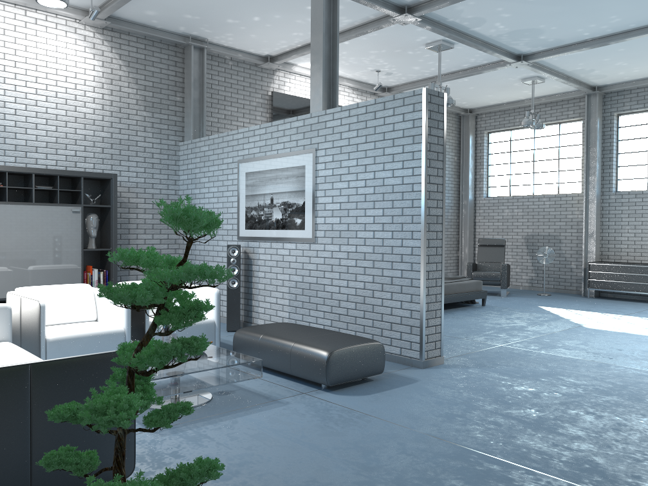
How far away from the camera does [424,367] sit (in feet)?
16.8

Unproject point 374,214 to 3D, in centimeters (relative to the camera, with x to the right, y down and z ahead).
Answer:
(49, -28, 552)

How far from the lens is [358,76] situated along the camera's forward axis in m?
10.3

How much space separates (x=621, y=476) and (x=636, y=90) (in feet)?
31.6

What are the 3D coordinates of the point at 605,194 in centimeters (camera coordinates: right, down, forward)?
(540, -93, 1096)

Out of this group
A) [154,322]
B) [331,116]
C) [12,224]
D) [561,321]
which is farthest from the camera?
[561,321]

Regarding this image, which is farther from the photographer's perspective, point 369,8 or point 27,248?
point 369,8

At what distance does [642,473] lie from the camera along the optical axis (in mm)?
2919

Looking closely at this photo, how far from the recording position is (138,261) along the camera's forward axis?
84.4 inches

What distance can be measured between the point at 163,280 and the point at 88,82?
6525 millimetres

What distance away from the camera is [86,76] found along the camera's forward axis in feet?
24.5

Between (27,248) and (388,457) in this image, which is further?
(27,248)

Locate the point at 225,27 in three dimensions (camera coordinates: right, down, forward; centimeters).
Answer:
(-135, -295, 782)

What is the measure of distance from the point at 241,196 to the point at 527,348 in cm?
378

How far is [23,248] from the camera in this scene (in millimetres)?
6467

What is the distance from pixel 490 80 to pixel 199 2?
5.75 meters

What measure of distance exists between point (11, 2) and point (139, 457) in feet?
19.8

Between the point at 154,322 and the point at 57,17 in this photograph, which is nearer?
the point at 154,322

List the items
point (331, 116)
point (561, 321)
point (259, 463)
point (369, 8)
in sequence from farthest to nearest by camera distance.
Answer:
point (561, 321) > point (369, 8) > point (331, 116) > point (259, 463)

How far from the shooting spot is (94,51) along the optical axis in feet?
24.7

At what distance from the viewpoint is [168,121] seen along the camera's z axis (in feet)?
27.1

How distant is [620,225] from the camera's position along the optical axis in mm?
10765

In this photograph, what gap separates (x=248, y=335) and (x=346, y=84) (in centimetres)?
655
